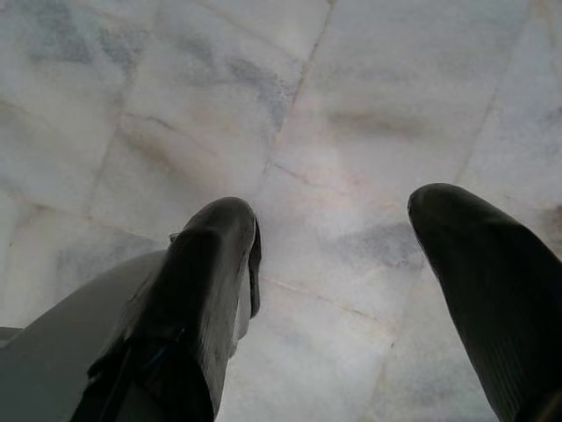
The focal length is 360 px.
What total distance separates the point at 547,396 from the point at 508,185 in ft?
2.197

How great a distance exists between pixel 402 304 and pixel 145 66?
0.637 meters

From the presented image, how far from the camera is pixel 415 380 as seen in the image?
649mm

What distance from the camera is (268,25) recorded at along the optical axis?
0.641 m

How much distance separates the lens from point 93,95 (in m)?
0.651

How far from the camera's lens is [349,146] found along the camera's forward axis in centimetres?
64.3

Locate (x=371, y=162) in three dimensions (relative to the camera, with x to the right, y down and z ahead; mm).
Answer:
(166, -84, 643)

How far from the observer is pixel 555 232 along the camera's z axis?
643mm

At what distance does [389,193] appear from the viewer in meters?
0.644

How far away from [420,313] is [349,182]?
0.270 meters

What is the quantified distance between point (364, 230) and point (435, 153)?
0.190 m

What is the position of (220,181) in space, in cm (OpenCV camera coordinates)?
(-10.7, -4.9, 64.9)

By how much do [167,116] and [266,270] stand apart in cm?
33.2

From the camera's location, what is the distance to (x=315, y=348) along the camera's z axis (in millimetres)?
652

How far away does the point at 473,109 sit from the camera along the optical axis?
25.26 inches

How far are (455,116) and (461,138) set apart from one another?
0.041 meters

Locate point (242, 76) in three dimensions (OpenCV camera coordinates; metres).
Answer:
(-0.067, -0.238, 0.643)

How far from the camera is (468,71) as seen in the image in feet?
2.102
